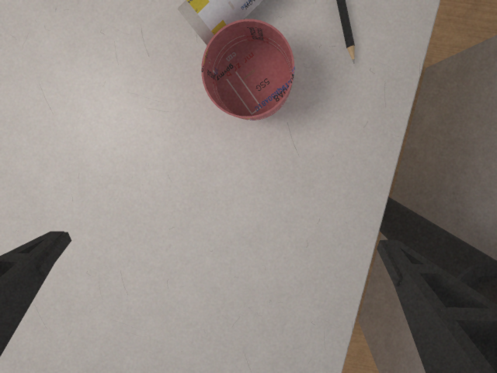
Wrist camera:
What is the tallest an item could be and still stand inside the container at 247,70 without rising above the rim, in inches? 3
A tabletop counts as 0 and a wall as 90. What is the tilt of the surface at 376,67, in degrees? 0
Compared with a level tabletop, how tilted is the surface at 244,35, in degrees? 89
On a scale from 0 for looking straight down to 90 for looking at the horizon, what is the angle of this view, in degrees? 12
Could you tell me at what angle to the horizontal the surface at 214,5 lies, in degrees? 17
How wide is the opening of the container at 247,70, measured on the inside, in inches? 4
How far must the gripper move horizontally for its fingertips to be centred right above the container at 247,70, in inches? 4
